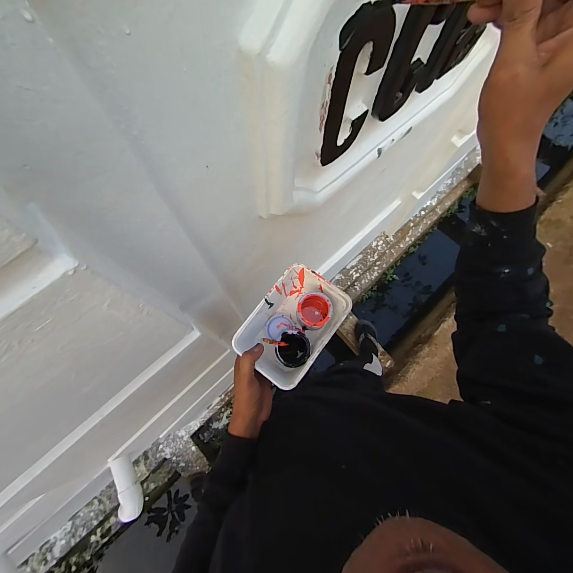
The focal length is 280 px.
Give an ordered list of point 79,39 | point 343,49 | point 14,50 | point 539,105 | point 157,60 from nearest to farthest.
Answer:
point 14,50
point 79,39
point 157,60
point 539,105
point 343,49

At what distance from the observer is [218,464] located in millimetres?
408

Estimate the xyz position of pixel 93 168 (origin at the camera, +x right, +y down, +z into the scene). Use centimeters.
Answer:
(-13.4, -8.2, 19.4)

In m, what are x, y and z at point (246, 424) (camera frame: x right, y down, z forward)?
(-0.060, 0.205, 0.414)

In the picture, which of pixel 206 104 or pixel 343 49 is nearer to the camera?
pixel 206 104

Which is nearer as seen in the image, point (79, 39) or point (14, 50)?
point (14, 50)

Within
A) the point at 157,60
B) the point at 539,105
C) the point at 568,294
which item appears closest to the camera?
the point at 157,60

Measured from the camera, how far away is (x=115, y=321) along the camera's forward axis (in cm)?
26.2

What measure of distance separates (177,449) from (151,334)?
119.8 centimetres

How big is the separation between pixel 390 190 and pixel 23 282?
110.8 centimetres

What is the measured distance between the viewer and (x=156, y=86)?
204 mm

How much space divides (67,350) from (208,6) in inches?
11.22

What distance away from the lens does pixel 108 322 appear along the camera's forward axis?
0.835 feet

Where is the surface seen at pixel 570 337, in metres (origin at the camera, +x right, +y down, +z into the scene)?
(1.360, 0.246, 1.334)

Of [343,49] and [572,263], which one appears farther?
[572,263]

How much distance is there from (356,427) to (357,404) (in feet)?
0.098

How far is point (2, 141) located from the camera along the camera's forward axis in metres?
0.150

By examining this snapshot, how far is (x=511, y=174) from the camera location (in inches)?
10.51

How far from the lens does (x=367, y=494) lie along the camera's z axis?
0.349 meters

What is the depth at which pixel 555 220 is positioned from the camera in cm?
142.2

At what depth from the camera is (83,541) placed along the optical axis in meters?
1.230

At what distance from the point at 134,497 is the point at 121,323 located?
3.236 ft

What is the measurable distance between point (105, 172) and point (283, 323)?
35.5 cm
